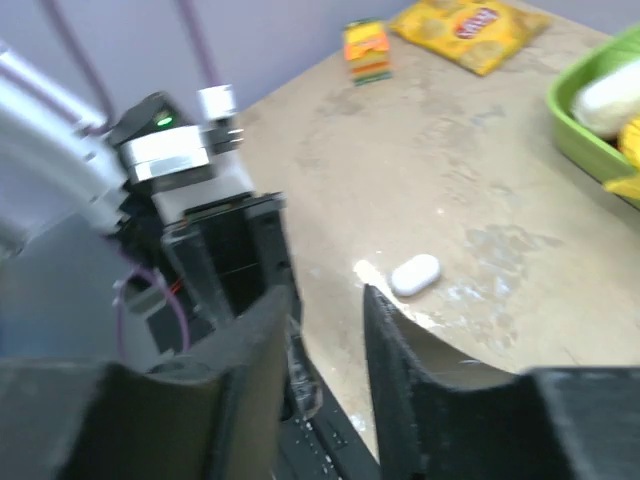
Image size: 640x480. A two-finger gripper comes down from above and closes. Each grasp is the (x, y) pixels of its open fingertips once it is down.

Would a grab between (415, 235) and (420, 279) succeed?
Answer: No

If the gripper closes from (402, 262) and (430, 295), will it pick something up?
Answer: Yes

